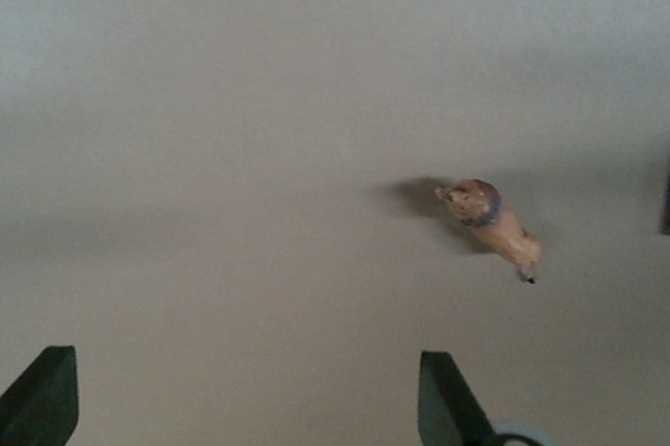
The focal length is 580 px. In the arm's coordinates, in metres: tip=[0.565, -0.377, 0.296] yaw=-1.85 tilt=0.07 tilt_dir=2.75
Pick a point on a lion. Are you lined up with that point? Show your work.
Lion: pixel (491, 223)
Spot straight below the gripper: (275, 186)
Offset right in the image ≈ 0.148 m
Offset up in the image ≈ -0.016 m
Image right, in the arm's axes = (cos(yaw), sin(yaw)) = (cos(-1.85), sin(-1.85)) = (-0.276, -0.961)
Image up, in the arm's axes = (-sin(yaw), cos(yaw)) = (0.961, -0.276)
Move = offset right × image right + offset up × image up = 0.148 × (-0.276, -0.961) + (-0.016) × (0.961, -0.276) = (-0.056, -0.138) m
Target = tip + move = (0.565, -0.377) + (-0.056, -0.138) = (0.509, -0.515) m
Distance to move = √((-0.056)² + (-0.138)²) = 0.149 m
Lined up (within 0.02 m)? 0.149 ≥ 0.02, so no
